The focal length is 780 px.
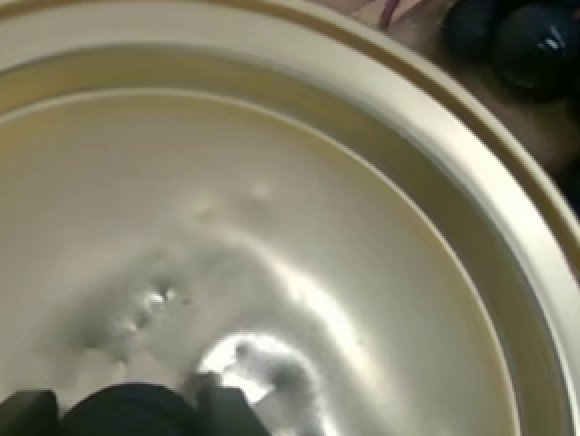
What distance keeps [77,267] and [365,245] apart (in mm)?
54

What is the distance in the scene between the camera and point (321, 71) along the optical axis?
0.491 feet

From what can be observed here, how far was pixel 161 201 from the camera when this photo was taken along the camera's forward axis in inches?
5.69

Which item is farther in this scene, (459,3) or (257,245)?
(459,3)

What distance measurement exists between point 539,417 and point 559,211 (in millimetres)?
41

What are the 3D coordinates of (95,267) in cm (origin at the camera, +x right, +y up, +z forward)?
(-3.6, -0.9, 14.3)

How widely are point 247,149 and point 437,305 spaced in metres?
0.047

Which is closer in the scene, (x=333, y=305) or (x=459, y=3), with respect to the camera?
(x=333, y=305)

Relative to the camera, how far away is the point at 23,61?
0.143 metres

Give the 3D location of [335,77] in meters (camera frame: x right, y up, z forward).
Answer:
(0.008, 0.027, 0.150)

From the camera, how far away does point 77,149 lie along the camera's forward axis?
0.471 feet

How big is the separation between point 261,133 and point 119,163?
0.027m

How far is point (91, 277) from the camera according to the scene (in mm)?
142

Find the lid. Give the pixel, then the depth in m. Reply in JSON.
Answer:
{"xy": [169, 253], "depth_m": 0.144}

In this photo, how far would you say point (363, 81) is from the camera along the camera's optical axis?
0.151 m

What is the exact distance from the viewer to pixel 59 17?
14.4 cm

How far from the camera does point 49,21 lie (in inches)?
5.67

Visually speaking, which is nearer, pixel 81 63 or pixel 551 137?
pixel 81 63
